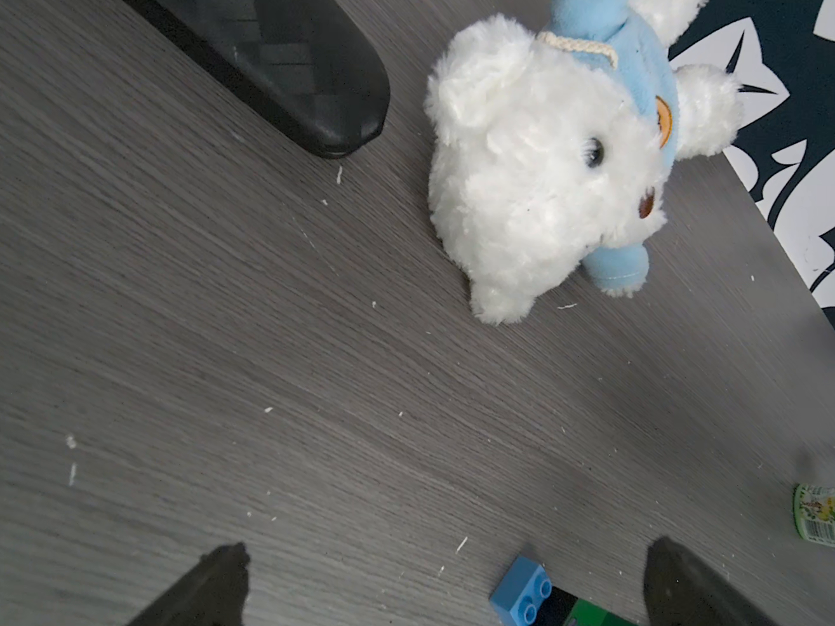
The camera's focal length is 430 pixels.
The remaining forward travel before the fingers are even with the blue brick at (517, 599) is 3.5 in.
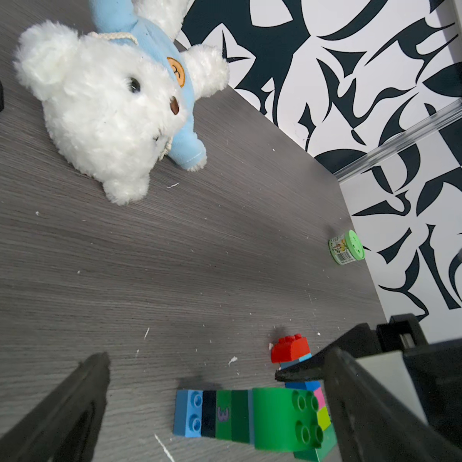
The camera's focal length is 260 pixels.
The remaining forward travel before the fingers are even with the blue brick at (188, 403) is 2.7 in.
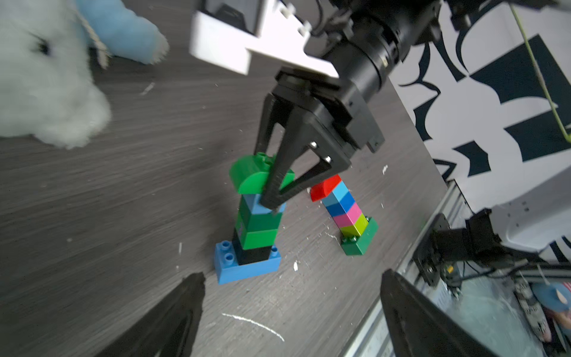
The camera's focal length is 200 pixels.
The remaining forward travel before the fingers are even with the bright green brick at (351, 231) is 6.7 in.
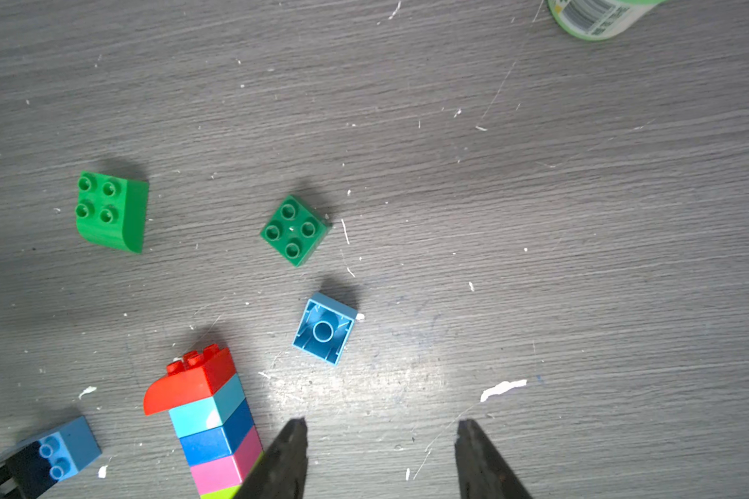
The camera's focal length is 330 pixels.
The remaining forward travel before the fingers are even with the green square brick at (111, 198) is 5.4 in.
